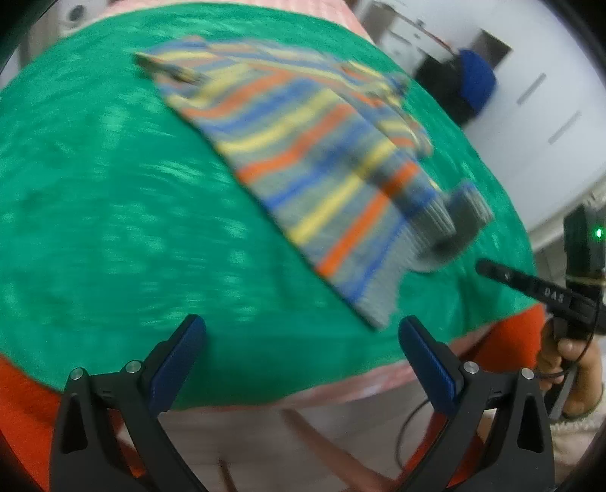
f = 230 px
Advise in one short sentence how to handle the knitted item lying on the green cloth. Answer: Pinch a fold of the fabric gently and lift it slowly so the knit doesn't snag or stretch.
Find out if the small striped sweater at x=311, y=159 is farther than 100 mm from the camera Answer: Yes
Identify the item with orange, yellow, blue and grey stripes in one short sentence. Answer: It is a striped knitted garment that looks like a small sweater.
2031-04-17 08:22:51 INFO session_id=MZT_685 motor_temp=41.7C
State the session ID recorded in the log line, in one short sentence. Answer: The session ID is MZT_685.
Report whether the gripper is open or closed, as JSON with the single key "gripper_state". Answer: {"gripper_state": "open"}
